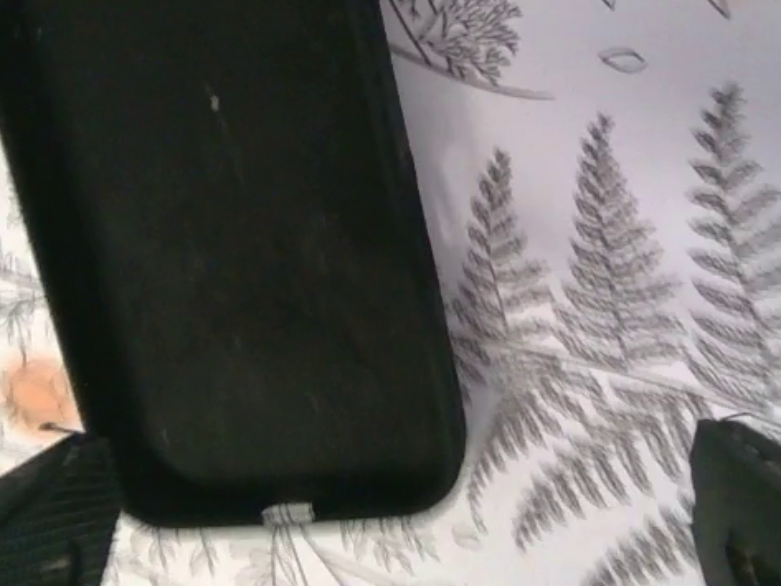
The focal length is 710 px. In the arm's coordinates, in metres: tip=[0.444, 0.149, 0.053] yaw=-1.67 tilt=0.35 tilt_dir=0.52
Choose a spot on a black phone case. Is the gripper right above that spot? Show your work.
Black phone case: pixel (179, 37)
Going straight down, the gripper lands at: (451, 370)
Error right in the image ≈ -0.049 m
Error up in the image ≈ 0.060 m
Image right, in the arm's axes = (cos(yaw), sin(yaw)) = (cos(-1.67), sin(-1.67)) = (-0.099, -0.995)
Image up, in the arm's axes = (-sin(yaw), cos(yaw)) = (0.995, -0.099)
Move = error right × image right + error up × image up = -0.049 × (-0.099, -0.995) + 0.060 × (0.995, -0.099) = (0.065, 0.043) m
Target = tip + move = (0.444, 0.149) + (0.065, 0.043) = (0.509, 0.192) m
Length of the move = √(0.065² + 0.043²) = 0.078 m
Lined up (within 0.02 m)? 0.078 ≥ 0.02, so no
